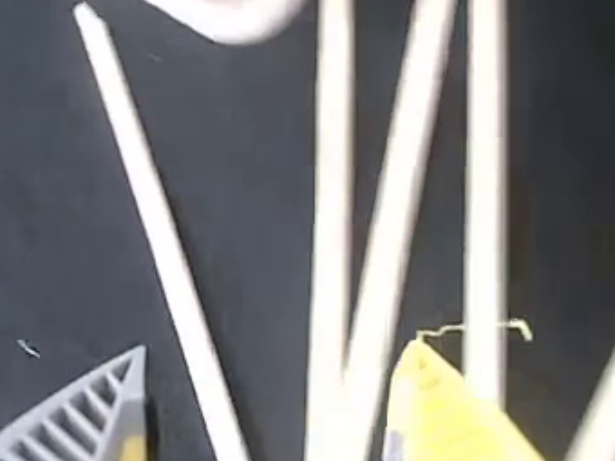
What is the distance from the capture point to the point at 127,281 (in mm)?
218

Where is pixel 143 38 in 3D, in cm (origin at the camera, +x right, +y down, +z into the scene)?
(-4.6, -5.4, 22.8)

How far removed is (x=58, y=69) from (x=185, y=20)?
0.041 meters

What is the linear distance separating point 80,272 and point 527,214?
116 mm

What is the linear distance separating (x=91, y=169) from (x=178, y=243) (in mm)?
35

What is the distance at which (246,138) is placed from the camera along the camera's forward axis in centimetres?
21.7

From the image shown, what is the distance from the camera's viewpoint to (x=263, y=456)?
0.204m

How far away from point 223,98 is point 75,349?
79mm

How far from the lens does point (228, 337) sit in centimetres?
21.0

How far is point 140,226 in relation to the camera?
22.0 centimetres

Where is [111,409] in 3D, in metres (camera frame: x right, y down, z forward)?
(-0.026, 0.024, 0.108)

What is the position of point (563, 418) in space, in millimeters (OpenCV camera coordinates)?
(56, 42, 192)

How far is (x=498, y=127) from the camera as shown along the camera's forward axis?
204 millimetres

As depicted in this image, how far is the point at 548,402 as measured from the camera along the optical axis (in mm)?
193

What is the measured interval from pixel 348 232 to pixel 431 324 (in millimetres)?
30

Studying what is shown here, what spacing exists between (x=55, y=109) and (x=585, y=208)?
14.2 cm

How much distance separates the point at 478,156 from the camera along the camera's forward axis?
0.204 m

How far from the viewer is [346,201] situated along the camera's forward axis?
0.209 metres
